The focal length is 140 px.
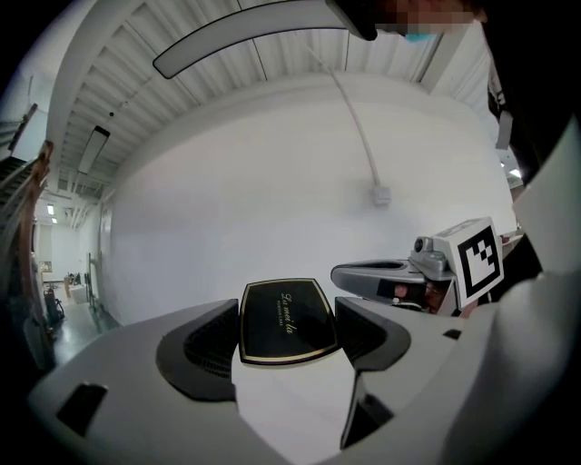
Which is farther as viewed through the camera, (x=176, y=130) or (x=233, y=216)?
(x=176, y=130)

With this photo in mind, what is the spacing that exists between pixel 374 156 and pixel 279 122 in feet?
2.027

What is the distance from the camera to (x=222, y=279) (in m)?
0.719

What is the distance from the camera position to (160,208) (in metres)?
0.876

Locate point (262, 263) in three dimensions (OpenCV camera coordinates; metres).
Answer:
(-0.125, 0.157, 0.683)

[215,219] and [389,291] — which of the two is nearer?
[389,291]

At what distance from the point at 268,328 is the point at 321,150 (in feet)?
2.666

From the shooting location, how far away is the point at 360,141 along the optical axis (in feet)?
2.089

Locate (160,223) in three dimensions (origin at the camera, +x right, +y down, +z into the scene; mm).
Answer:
(-1013, -74, 860)

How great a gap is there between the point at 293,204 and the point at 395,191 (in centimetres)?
54.2

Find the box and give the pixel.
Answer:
(286, 320)

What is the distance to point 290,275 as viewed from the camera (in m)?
0.653

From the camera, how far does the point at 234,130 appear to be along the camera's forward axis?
797 mm

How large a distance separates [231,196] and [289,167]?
0.363 m

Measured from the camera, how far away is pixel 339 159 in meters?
0.653

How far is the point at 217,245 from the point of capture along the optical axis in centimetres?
74.0

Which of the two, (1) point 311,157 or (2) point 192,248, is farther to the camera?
(2) point 192,248

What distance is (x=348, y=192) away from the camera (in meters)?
0.633
